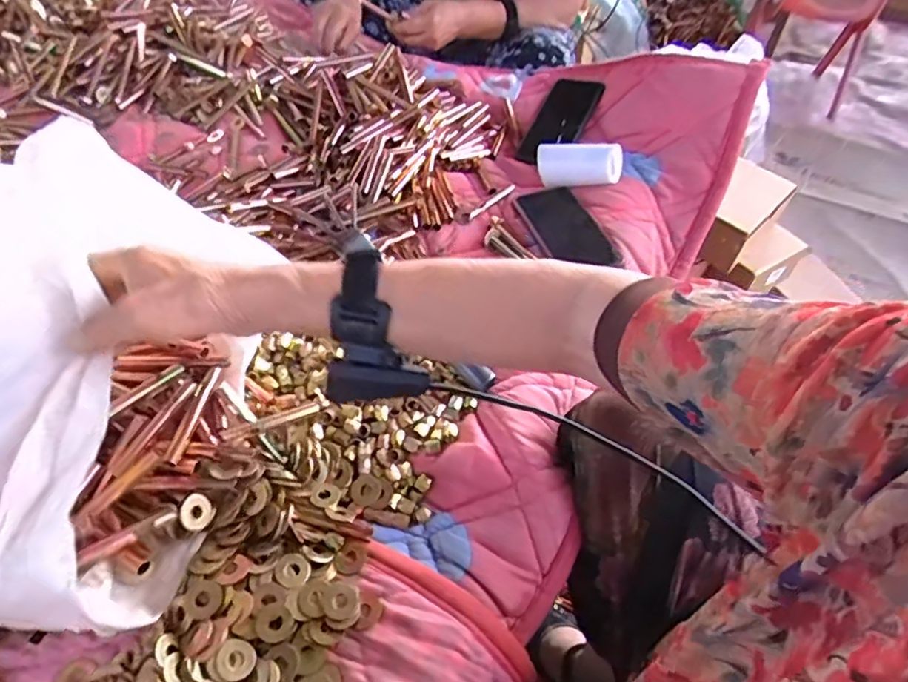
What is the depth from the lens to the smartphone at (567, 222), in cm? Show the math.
Edges: (513, 201), (622, 265)
True size parallel to the image plane: about 14.7 cm
Size in pixels = sqrt((622 - 513)^2 + (265 - 201)^2) = 126 px
Focal length: about 580 px
Depth = focal length * true size / size in pixels = 580 * 14.7 / 126 = 67.7 cm
